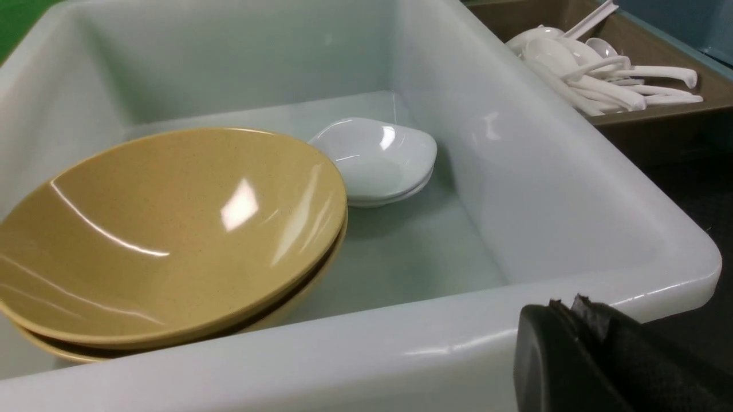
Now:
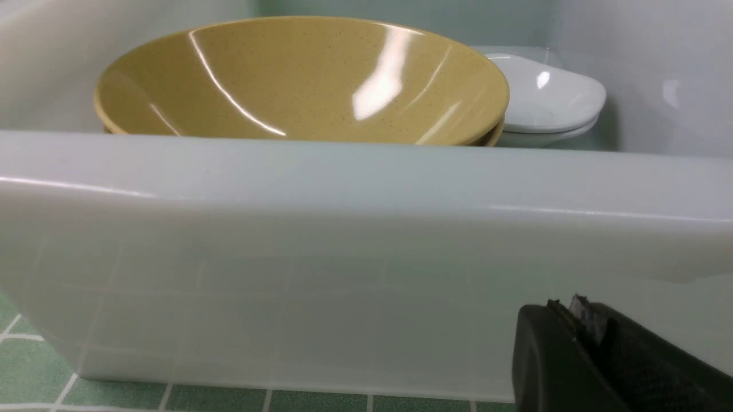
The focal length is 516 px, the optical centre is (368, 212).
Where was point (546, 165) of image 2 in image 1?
[349, 334]
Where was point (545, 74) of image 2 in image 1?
[385, 131]
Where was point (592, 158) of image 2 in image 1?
[380, 320]
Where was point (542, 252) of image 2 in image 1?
[355, 400]
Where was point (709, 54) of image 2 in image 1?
[496, 128]
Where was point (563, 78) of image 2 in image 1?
[400, 134]
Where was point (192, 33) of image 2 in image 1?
[54, 182]
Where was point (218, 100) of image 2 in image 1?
[96, 238]
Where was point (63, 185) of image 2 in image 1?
out of view
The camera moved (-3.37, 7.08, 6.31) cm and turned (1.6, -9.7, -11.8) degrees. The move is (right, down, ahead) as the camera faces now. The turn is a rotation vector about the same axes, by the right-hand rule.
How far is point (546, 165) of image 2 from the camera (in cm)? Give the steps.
In image 1: (349, 334)
Lens distortion: small
Without the rotation = (349, 334) rotated by (-1.6, 9.7, 11.8) degrees = (410, 352)
Disparity in y = 352 - 165 = 187 px
Pixels from centre = 352 - 212 = 140 px
Depth = (focal length · move down - pixels from centre · move ahead) / disparity = (516 · 7.08 - 140 · 6.31) / 187 = (3653.28 - 883.4) / 187 = 2769.88 / 187 = 14.8 cm
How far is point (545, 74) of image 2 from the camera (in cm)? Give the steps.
In image 1: (385, 131)
Lens distortion: small
Without the rotation = (385, 131) rotated by (-1.6, 9.7, 11.8) degrees = (488, 158)
Disparity in y = 158 - 74 = 84 px
Pixels from centre = 158 - 212 = -54 px
Depth = (focal length · move down - pixels from centre · move ahead) / disparity = (516 · 7.08 - (-54) · 6.31) / 84 = (3653.28 - (-340.74)) / 84 = 3994.02 / 84 = 47.5 cm
